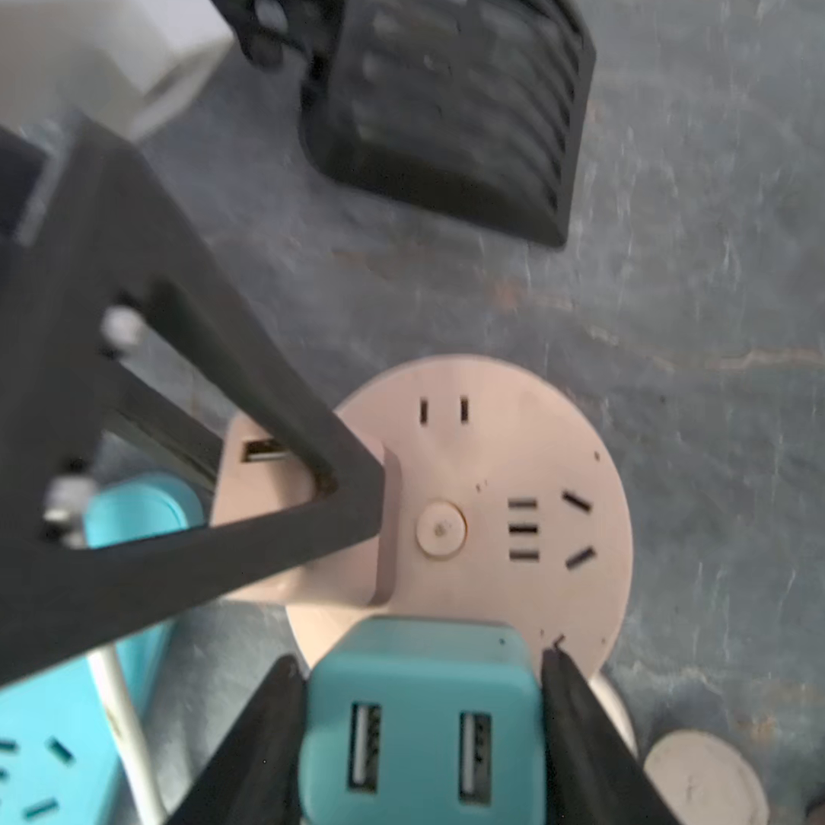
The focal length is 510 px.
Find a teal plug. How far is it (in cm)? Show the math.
Pixel: (423, 725)
Edge pixels: (307, 723), (544, 742)
Span in the image = sqrt((544 - 307)**2 + (742 - 723)**2) = 238 px
Real span ~ 3.6 cm
Distance = focal length * real span / span in the image = 510 * 3.6 / 238 = 7.7 cm
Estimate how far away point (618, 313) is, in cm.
21.1
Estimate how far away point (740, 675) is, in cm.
19.8
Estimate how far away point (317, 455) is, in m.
0.10
